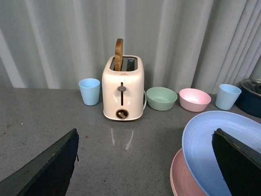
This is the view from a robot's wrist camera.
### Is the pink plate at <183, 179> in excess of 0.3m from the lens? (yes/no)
yes

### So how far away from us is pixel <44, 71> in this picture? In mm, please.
671

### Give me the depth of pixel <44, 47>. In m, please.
0.612

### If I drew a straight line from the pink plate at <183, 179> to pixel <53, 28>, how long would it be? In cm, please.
65.1

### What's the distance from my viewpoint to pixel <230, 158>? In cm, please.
8.3

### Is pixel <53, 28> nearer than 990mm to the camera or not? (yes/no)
yes

